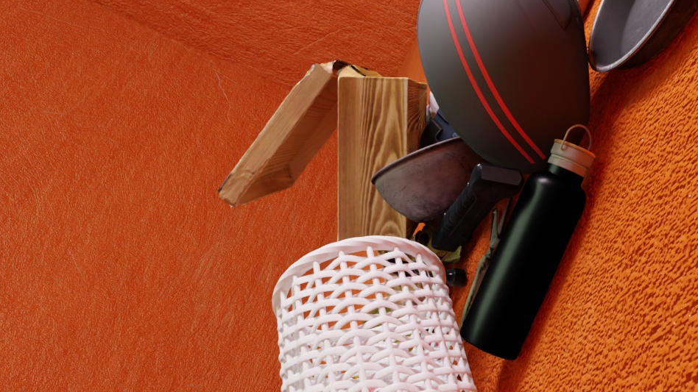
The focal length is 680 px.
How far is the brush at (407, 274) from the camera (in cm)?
103.3
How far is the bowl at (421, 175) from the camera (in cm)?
78.9
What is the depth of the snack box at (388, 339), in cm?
103.7
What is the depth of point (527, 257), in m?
0.620
